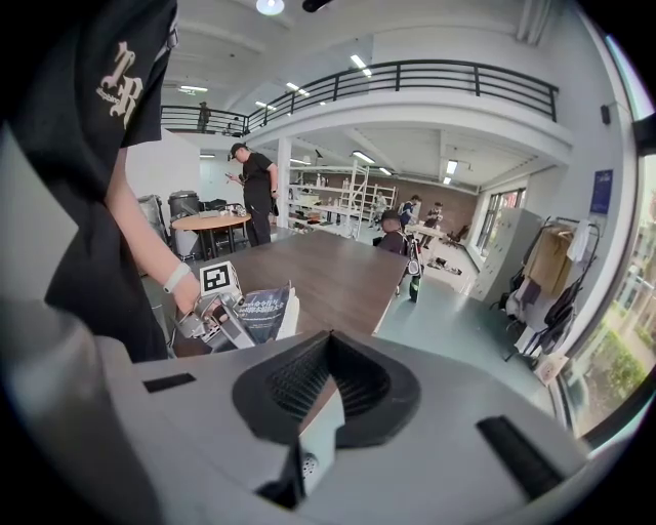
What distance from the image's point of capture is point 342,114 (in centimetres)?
219.6

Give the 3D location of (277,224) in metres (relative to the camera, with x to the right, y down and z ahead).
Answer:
(-1.589, -0.903, 4.195)

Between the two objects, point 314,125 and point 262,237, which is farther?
point 314,125

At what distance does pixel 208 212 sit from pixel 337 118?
2650 mm

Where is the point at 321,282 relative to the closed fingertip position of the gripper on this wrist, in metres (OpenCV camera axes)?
(-0.046, 0.062, 0.558)

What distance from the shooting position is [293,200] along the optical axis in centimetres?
370.5

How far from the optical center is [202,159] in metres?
3.409

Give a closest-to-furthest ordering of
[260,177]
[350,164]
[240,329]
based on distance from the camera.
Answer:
[240,329] < [260,177] < [350,164]

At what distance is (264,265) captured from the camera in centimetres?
73.1

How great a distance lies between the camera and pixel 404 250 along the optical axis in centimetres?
150.7

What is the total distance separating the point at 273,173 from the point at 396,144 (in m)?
3.294

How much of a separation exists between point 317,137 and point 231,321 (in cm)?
464.9

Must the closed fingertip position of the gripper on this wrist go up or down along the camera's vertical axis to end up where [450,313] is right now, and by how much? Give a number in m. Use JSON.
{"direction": "down", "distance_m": 0.824}

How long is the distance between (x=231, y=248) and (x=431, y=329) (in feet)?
9.735

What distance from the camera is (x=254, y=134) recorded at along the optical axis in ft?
11.146

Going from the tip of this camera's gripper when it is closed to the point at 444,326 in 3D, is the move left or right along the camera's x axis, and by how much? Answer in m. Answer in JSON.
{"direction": "right", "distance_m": 1.513}

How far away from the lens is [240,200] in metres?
4.962

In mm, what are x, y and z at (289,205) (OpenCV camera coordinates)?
(-1238, -1421, 4171)

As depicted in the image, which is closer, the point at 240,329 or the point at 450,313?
the point at 240,329

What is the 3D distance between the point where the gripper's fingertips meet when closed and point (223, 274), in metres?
0.247

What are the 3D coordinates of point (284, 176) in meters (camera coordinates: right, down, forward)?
(-1.224, -1.973, 3.535)

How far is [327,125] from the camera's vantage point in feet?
7.975

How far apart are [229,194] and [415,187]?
6.652 metres

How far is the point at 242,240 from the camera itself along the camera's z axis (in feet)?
9.103

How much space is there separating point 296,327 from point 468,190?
6480mm

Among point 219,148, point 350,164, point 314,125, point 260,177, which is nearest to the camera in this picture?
point 260,177

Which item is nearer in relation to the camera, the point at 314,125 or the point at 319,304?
the point at 319,304
